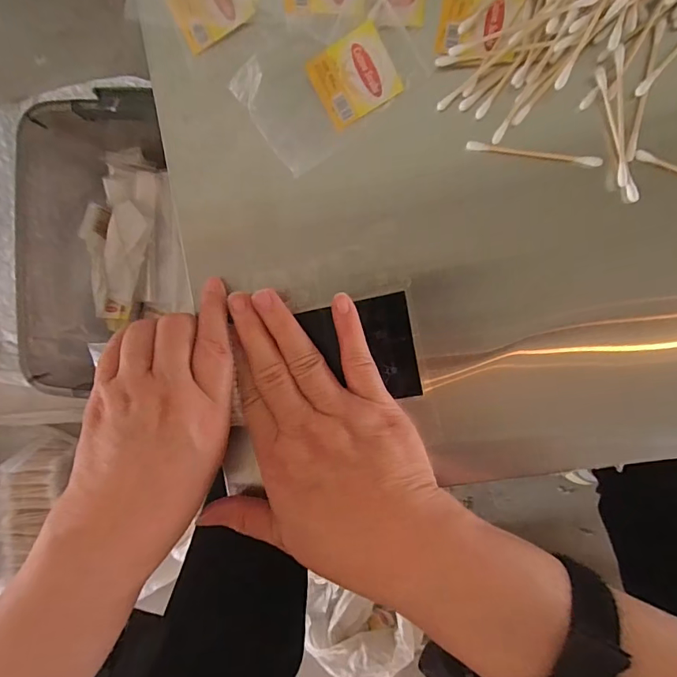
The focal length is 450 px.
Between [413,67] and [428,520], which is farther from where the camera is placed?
[413,67]

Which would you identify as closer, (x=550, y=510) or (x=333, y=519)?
(x=333, y=519)

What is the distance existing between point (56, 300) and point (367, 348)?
22.09 inches

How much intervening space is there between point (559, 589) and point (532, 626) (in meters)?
0.023

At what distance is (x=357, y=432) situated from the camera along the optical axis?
23.9cm

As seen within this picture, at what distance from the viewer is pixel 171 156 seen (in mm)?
269

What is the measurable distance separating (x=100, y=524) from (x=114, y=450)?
3.5cm

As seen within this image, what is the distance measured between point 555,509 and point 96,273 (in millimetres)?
809

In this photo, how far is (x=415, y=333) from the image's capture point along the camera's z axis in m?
0.263

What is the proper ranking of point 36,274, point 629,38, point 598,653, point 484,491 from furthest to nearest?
point 484,491, point 36,274, point 629,38, point 598,653

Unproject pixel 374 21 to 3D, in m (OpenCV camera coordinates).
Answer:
(0.019, -0.171, 0.243)

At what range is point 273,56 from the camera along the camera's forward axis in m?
0.247

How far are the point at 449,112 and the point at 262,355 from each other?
0.171 m

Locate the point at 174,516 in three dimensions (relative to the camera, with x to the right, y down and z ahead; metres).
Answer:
(-0.086, 0.093, 0.234)

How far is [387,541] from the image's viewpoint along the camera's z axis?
22.1 cm

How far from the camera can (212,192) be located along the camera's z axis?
0.270 meters

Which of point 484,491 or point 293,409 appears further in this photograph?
point 484,491

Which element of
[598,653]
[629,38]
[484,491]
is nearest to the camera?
[598,653]

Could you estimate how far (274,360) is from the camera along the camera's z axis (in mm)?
249

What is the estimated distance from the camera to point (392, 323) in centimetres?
26.4

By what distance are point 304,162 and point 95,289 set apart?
1.812 ft

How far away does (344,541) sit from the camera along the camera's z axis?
0.224m

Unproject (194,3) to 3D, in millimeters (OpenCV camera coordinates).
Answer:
(-82, -191, 256)
